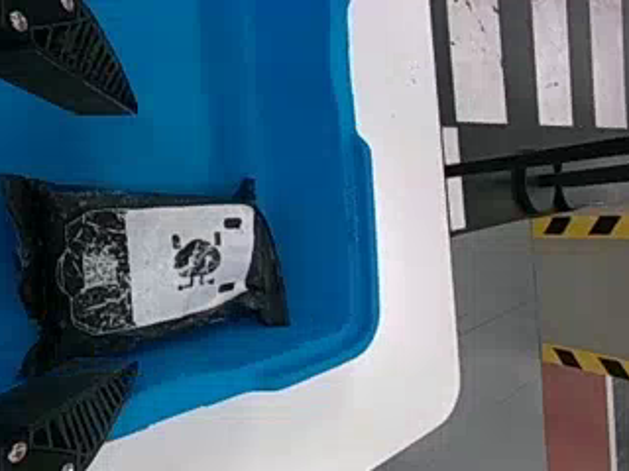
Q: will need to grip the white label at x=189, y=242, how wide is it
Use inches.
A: I'd say 2.4 in.
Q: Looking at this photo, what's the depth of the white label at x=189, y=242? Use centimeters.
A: 20.7 cm.
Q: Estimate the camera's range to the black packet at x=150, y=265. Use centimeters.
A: It's roughly 19.7 cm from the lens.
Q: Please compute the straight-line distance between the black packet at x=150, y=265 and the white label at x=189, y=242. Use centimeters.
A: Somewhere around 2.2 cm.
